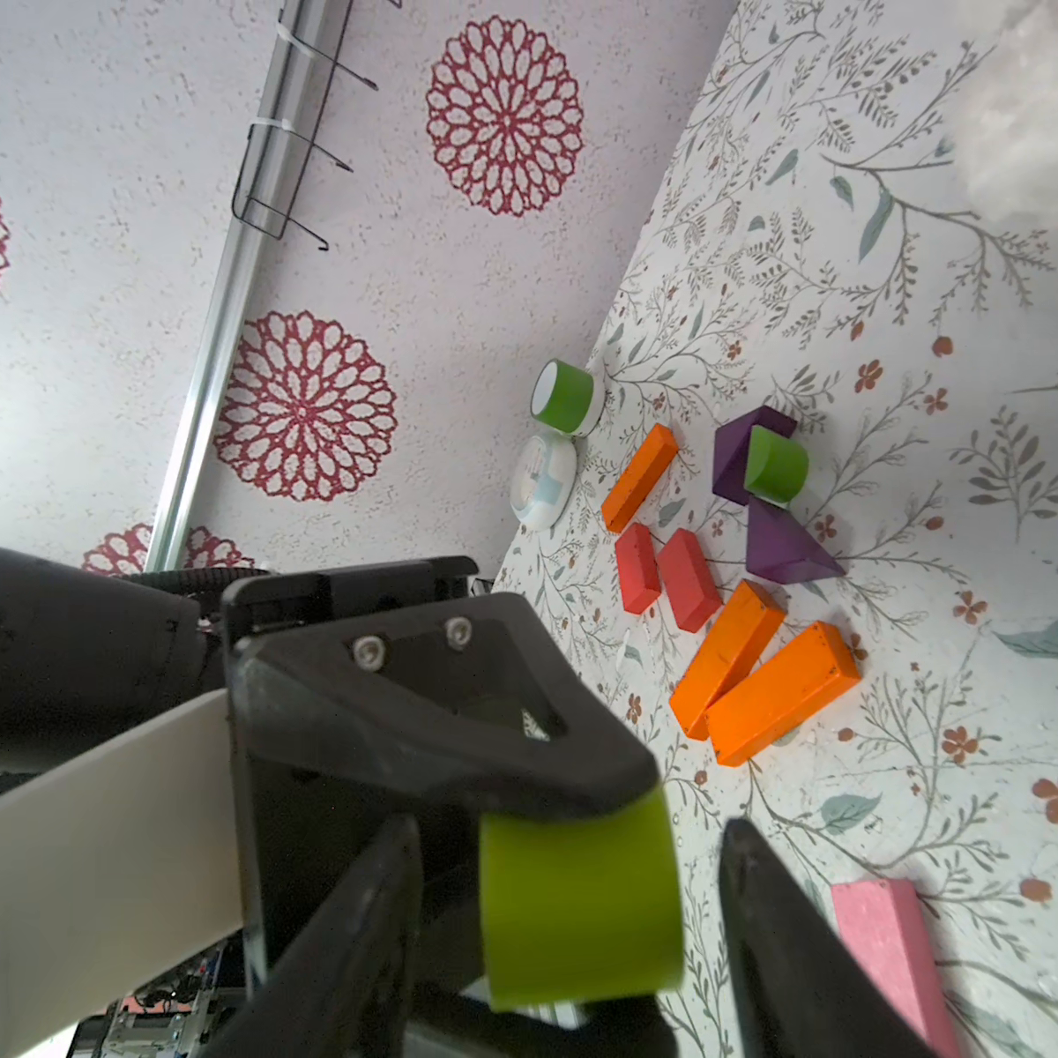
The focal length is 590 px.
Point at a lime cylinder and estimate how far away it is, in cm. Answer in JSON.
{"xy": [567, 402], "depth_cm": 58.9}
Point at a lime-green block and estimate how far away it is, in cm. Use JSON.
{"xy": [578, 883], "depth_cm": 8.5}
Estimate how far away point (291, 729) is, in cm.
10.9
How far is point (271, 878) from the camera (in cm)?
11.9
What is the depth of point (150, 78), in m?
0.542
